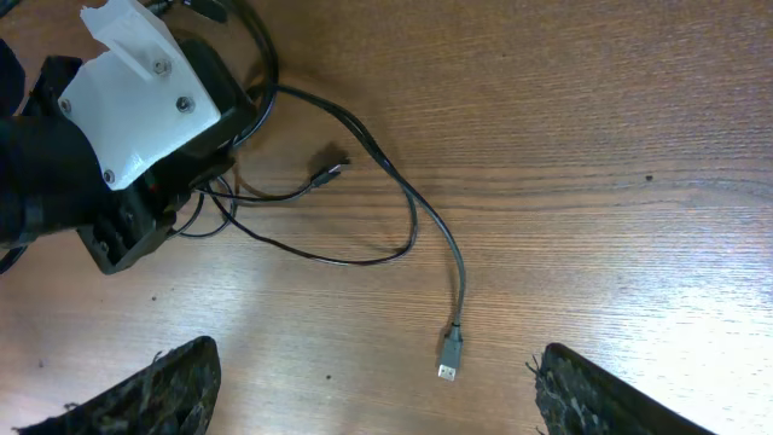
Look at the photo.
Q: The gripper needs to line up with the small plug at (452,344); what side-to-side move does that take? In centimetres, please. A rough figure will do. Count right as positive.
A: +5
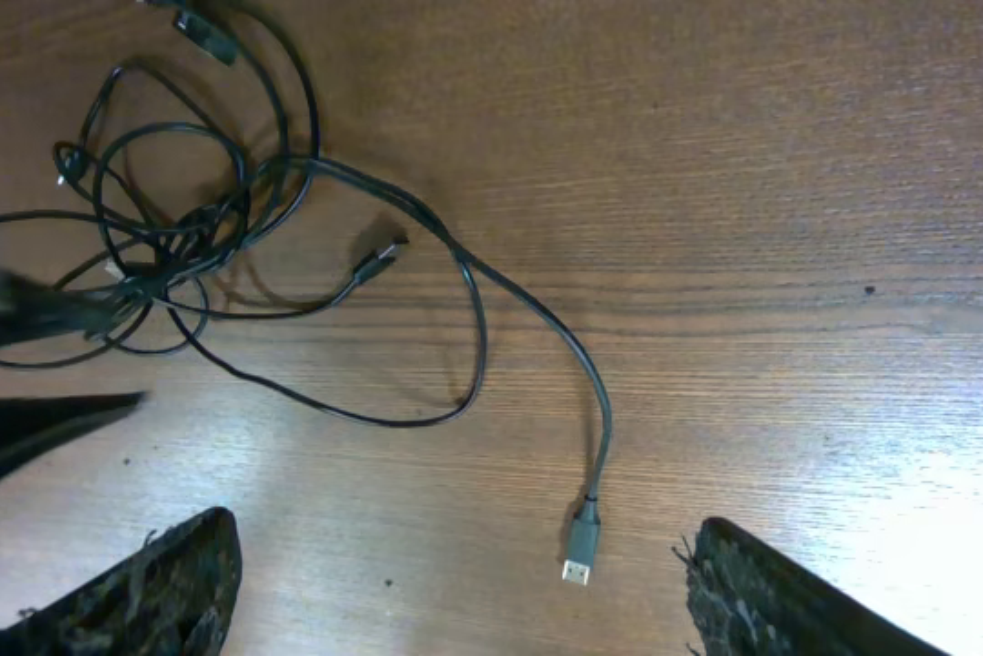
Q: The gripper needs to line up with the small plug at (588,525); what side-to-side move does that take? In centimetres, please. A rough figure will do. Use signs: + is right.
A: +6
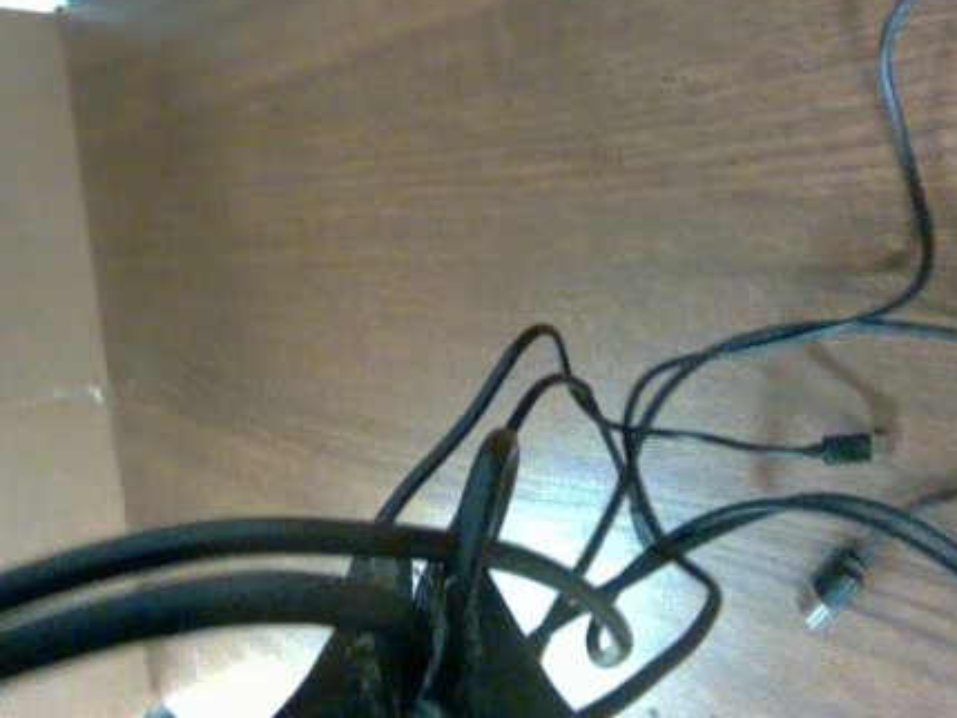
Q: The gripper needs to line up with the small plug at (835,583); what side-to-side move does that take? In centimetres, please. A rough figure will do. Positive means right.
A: +15
